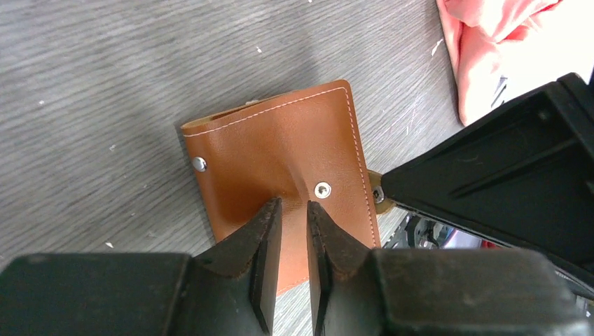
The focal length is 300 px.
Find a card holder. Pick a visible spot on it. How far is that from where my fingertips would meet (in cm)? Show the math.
Where the fingertips would meet: at (291, 206), depth: about 14.9 cm
Card holder: at (280, 154), depth: about 13.7 cm
Forward = object depth - fingertip depth = 13.7 - 14.9 = -1.2 cm
Right of the fingertips: about -0.5 cm
Down from the fingertips: about -2.5 cm
Total distance = sqrt(forward^2 + right^2 + down^2) = sqrt((-1.2)^2 + (-0.5)^2 + (-2.5)^2) = 2.8 cm
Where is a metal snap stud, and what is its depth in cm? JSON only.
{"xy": [322, 189], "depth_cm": 15.3}
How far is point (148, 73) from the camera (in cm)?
11.0
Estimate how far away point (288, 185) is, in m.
0.14
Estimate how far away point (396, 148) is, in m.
0.27
